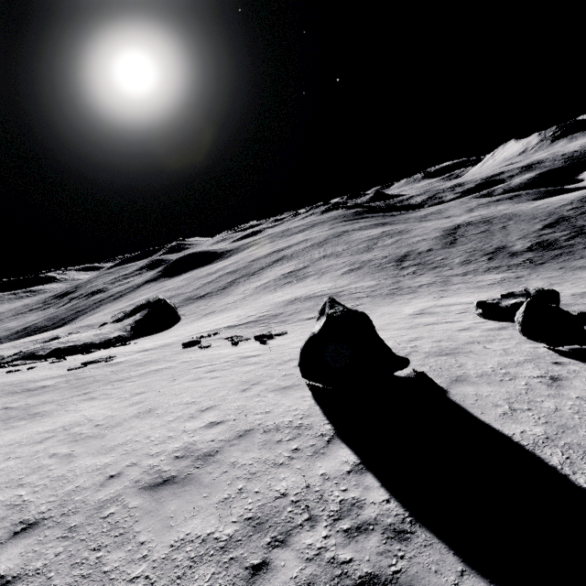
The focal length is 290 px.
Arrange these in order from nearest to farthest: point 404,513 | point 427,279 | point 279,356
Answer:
point 404,513 < point 279,356 < point 427,279

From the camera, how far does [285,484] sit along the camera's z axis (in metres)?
5.27

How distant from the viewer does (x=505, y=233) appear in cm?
4147

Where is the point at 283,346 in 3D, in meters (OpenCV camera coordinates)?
(-0.49, 2.76, 15.08)

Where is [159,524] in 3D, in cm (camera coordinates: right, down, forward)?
(-223, 387, 490)

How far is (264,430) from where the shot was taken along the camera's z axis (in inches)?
275

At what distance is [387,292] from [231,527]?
84.3ft

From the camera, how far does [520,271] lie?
93.7 ft

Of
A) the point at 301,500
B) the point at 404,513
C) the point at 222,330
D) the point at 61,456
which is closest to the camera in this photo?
the point at 404,513

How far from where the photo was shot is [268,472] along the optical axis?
562 centimetres

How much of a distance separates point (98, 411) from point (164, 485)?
5877 mm

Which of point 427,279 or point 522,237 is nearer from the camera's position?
point 427,279

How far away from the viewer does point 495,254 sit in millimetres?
35125

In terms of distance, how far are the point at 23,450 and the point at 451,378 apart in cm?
1202

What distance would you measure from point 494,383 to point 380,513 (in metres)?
5.03

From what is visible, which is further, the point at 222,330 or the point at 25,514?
the point at 222,330

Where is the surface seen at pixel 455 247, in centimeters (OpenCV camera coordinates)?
(2318, -646, 4178)

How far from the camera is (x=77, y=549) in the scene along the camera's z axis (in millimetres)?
4680

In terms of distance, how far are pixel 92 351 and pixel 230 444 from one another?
2823 cm

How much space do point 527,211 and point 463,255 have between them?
23.1 m

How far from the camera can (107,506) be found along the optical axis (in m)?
5.46

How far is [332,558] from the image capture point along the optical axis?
3.91m

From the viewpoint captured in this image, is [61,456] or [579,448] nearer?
[579,448]
